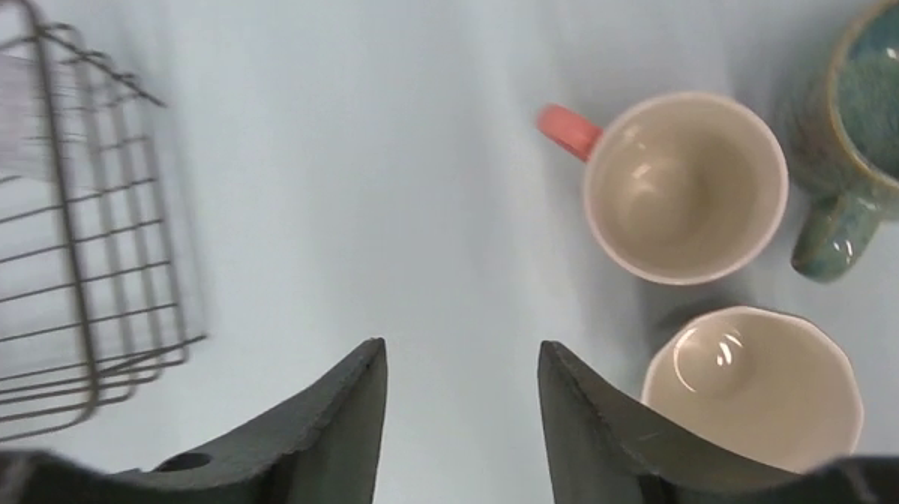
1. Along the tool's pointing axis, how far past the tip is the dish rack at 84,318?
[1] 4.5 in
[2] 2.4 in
[1] 4.5 in
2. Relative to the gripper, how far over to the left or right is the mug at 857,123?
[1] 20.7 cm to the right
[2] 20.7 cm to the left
[1] 20.7 cm to the right
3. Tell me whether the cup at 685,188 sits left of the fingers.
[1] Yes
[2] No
[2] No
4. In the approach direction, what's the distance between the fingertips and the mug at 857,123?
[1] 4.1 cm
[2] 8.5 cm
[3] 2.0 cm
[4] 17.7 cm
[4] 17.7 cm
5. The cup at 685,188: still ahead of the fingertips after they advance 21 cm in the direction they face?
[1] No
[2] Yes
[1] No
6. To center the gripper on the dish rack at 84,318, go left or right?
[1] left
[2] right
[1] left
